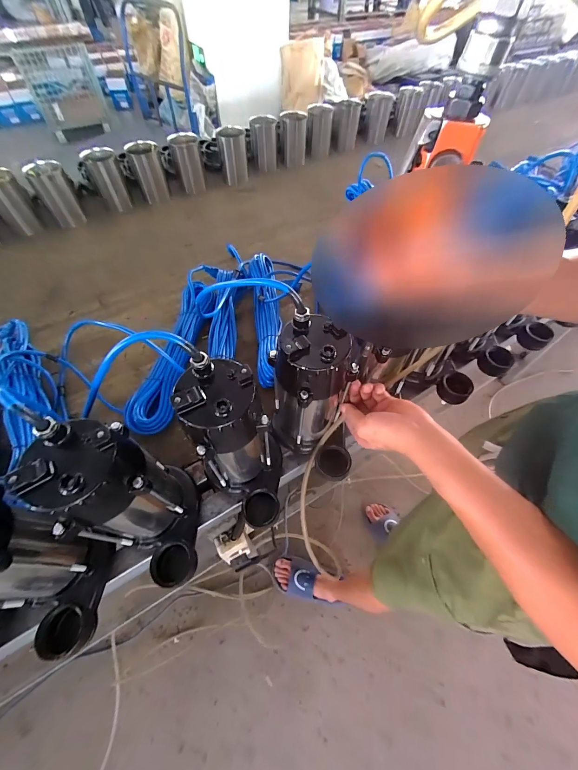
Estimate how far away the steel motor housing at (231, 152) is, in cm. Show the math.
Edge pixels: (230, 125), (234, 186)
Physical size ≈ 19.9 cm
Size in the image = √((234 - 230)² + (186 - 125)²) = 61 px
Focal length ≈ 300 px
Distance = focal length × physical size / size in the image = 300 × 19.9 / 61 = 97.9 cm
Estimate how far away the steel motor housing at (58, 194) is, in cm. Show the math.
Edge pixels: (36, 160), (79, 226)
Physical size ≈ 22.4 cm
Size in the image = √((79 - 36)² + (226 - 160)²) = 79 px
Distance = focal length × physical size / size in the image = 300 × 22.4 / 79 = 85.1 cm
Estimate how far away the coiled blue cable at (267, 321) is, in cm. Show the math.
Edge pixels: (262, 253), (272, 387)
Physical size ≈ 28.4 cm
Size in the image = √((272 - 262)² + (387 - 253)²) = 134 px
Distance = focal length × physical size / size in the image = 300 × 28.4 / 134 = 63.6 cm
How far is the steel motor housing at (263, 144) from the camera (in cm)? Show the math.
Edge pixels: (263, 115), (263, 172)
Physical size ≈ 19.7 cm
Size in the image = 172 - 115 = 57 px
Distance = focal length × physical size / size in the image = 300 × 19.7 / 57 = 103.7 cm
